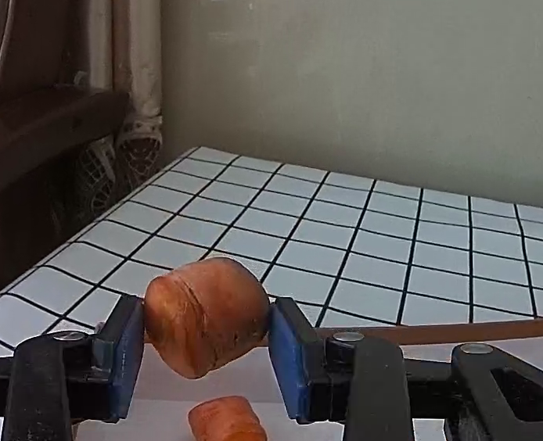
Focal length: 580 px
Depth estimate for the spot at (210, 170), please. Answer in cm.
about 56.2 cm
Does the spot at (87, 71) lie farther from the camera than the spot at (465, 353)? (yes/no)
yes
Need depth of the spot at (13, 220) from the camera. Answer in cm.
about 47.4 cm
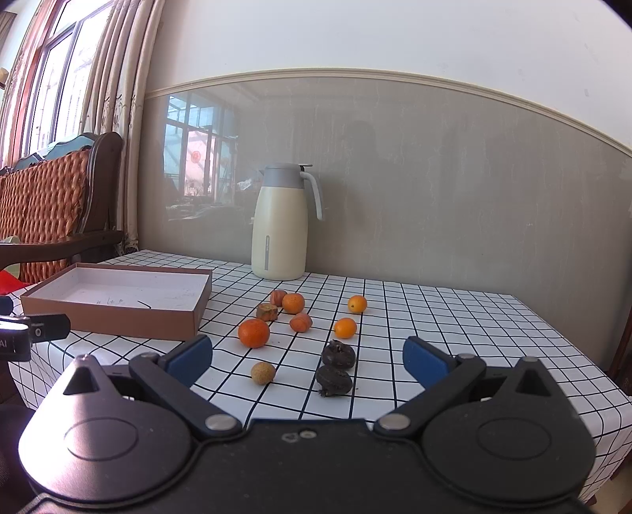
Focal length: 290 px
Depth estimate for the spot at (141, 125), please. Answer in cm.
about 82.8 cm
Need depth of the spot at (435, 32) from the camera. Answer in cm.
about 59.1 cm
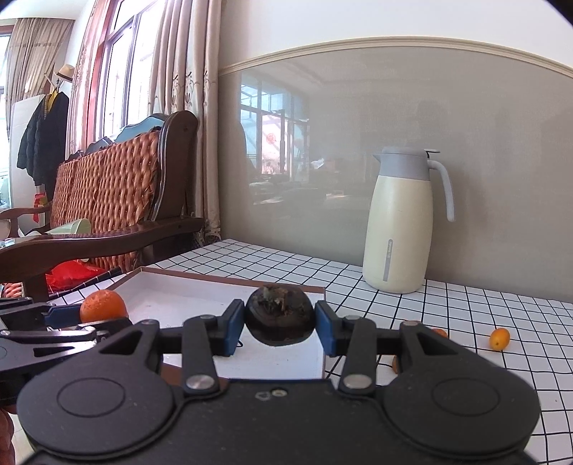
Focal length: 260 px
Depth estimate for the spot at (388, 236), please. Answer in cm.
about 45.1 cm
Need depth of the spot at (322, 249) from the camera. Answer in cm.
about 68.6 cm
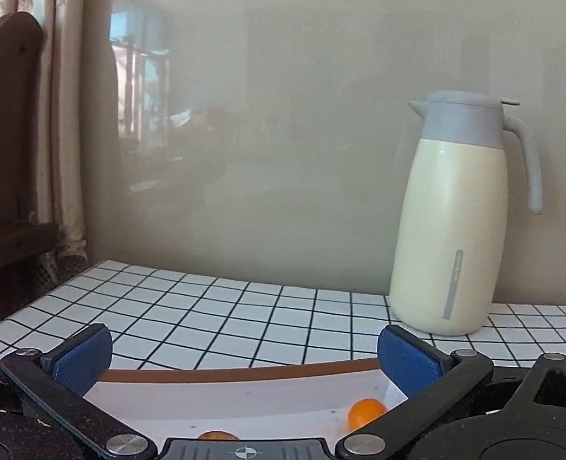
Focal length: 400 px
Depth estimate for the spot at (174, 162), please. Answer in cm.
about 58.7 cm
Need depth of the spot at (398, 113) from the camera. Answer in cm.
about 52.2 cm
